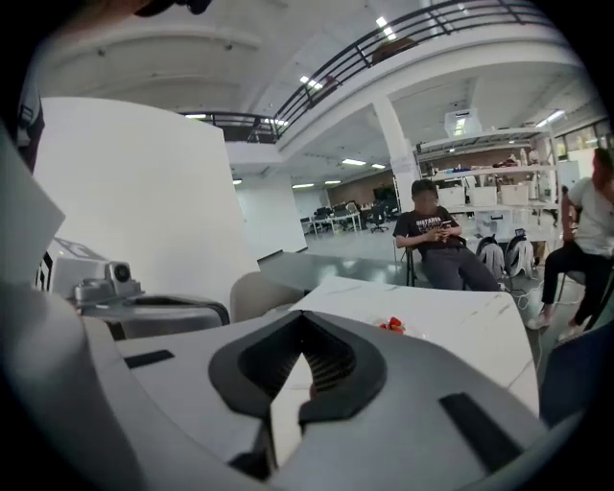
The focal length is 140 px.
[request] Could you figure out which of the spot at column 304, row 277 and the spot at column 247, row 177 is farther away?
A: the spot at column 247, row 177
B: the spot at column 304, row 277
[reply] A
[request] Determine the distance from the spot at column 247, row 177 to the spot at column 239, row 186.
A: 38 centimetres
B: 20 centimetres
[reply] A
[request] Tell me how far into the scene the spot at column 362, row 160 sits, measured from the camera.
A: 704 centimetres
B: 455 centimetres
[reply] B
[request] If you measured from the camera, how much farther would the spot at column 390, row 219 be than the spot at column 239, row 186?
A: 272 centimetres
B: 176 centimetres
[reply] B
